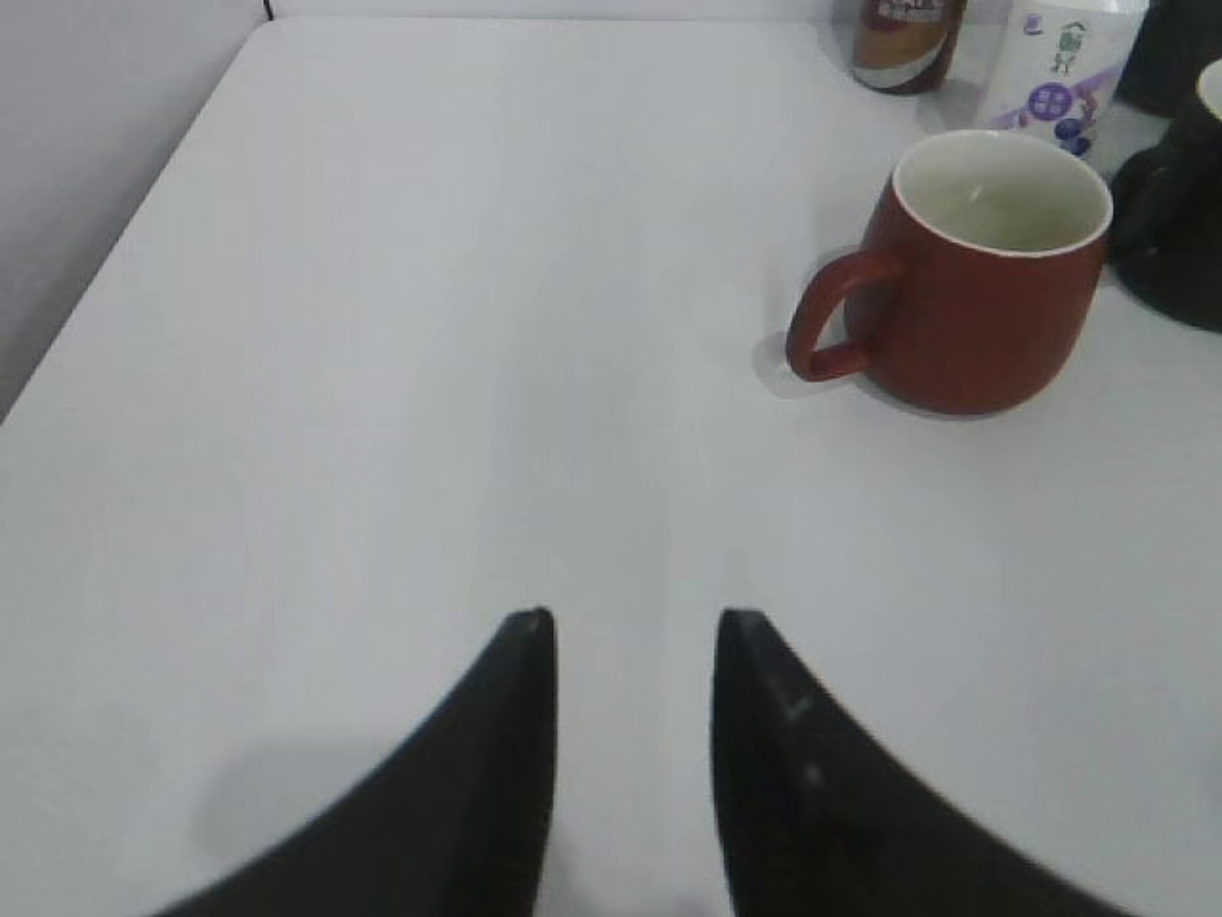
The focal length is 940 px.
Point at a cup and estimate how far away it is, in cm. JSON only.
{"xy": [974, 268], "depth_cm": 32.6}
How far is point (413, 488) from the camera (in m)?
0.35
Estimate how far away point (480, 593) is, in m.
0.32
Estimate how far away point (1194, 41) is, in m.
0.49
